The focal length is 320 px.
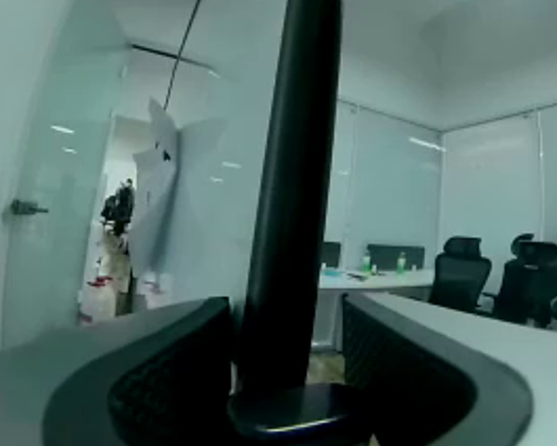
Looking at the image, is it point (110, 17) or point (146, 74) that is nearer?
point (110, 17)

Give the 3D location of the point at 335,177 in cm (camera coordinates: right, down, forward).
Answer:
(52.0, -40.4, 285.1)

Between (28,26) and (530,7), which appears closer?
(28,26)

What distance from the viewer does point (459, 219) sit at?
3.125 m

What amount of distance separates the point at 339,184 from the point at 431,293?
124.6 cm

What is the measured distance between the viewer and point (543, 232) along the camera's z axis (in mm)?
2318

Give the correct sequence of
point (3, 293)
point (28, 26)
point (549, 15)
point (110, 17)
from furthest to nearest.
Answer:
1. point (549, 15)
2. point (110, 17)
3. point (3, 293)
4. point (28, 26)

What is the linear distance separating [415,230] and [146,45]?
3095 millimetres

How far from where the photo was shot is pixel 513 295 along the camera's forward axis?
2.026 m

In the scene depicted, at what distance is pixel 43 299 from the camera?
1664 mm

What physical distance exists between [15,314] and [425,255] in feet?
11.385

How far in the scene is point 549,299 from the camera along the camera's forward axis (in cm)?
171.9

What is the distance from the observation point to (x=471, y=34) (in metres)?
2.757

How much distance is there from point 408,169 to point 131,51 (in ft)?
9.436

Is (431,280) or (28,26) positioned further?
(431,280)

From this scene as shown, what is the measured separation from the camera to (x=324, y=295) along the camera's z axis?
2.859 metres

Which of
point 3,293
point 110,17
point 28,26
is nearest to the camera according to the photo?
point 28,26

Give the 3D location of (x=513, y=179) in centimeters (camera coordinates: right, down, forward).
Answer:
(219.4, -30.6, 255.7)

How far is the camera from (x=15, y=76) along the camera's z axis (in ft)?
3.282

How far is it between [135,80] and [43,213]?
1.348 metres

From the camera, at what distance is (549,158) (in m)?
2.232

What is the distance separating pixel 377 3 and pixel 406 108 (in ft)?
4.032

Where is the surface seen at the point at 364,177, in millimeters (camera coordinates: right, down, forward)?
(829, -417, 2964)
